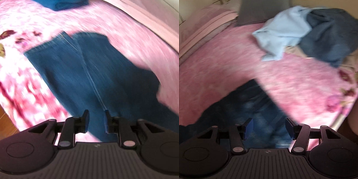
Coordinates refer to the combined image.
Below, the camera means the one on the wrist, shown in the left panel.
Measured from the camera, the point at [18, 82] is 18.5 centimeters away.
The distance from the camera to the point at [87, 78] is 23.4 centimeters.
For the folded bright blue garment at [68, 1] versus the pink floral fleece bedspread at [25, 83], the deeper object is the folded bright blue garment.
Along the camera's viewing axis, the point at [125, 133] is 7.0 centimeters out.
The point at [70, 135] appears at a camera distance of 7.0 centimeters.
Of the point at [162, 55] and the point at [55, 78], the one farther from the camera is the point at [162, 55].
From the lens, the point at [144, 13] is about 45.1 centimeters away.
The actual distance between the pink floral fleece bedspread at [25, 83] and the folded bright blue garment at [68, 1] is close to 35.6 centimeters.
